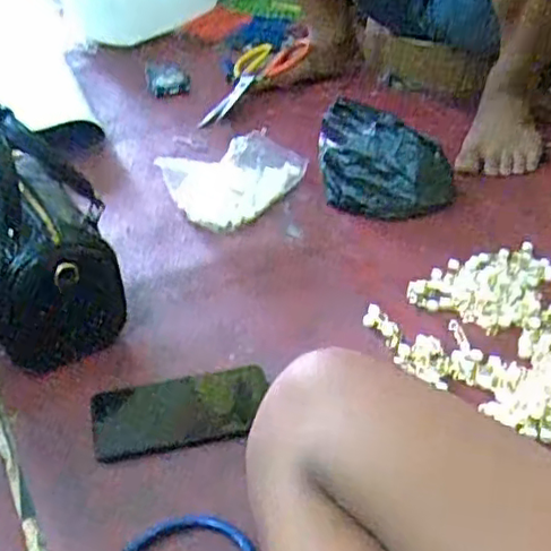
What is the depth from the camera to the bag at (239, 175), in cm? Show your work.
Opposite edges: (171, 198), (307, 161)
Physical span across the view ≈ 18.4 cm
Apparent span = sqrt((307 - 171)^2 + (198 - 161)^2) = 141 px
Focal length ≈ 710 px
Depth = focal length * physical span / apparent span = 710 * 18.4 / 141 = 92.7 cm
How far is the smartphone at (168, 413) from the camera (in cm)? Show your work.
Opposite edges: (90, 420), (268, 387)
Physical span across the view ≈ 16.7 cm
Apparent span = sqrt((268 - 90)^2 + (420 - 387)^2) = 181 px
Depth = focal length * physical span / apparent span = 710 * 16.7 / 181 = 65.5 cm
